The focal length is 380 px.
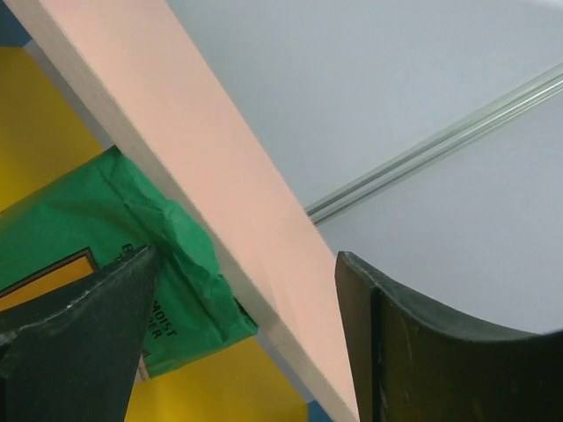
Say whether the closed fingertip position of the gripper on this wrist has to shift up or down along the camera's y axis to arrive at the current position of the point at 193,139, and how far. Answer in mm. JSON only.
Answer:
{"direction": "up", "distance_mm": 55}

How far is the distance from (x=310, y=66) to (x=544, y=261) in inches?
17.55

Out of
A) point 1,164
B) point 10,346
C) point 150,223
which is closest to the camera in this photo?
point 10,346

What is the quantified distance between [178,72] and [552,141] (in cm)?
54.1

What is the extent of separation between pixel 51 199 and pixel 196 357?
89 mm

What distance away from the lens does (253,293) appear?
175 mm

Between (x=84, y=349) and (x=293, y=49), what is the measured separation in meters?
0.519

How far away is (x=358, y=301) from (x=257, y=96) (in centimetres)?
49.1

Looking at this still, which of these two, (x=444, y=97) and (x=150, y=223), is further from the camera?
(x=444, y=97)

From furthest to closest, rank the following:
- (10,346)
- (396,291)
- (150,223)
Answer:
(150,223)
(396,291)
(10,346)

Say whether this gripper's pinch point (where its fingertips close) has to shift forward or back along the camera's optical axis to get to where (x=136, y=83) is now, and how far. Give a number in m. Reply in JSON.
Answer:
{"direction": "forward", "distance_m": 0.021}

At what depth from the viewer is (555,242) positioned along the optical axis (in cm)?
56.7

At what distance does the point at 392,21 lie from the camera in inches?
20.42

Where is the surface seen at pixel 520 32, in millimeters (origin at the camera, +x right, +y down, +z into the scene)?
(321, -242, 522)

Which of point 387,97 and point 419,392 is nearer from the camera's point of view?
point 419,392

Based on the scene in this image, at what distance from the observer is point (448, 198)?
1.944 feet

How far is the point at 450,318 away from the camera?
80mm

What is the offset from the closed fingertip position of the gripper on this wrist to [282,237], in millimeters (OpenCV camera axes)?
(15, 1, 105)

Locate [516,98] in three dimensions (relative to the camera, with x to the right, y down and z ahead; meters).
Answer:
(0.328, -0.157, 0.542)

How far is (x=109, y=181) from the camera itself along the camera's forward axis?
144 millimetres

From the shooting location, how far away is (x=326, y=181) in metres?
0.623

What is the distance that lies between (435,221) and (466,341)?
0.587m

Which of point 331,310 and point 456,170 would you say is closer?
point 331,310

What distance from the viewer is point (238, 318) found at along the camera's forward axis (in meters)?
0.155

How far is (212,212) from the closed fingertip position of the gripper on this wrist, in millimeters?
34

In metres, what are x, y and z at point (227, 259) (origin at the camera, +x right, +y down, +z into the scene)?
(-0.024, 0.022, 0.169)

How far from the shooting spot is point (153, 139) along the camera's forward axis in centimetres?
15.6
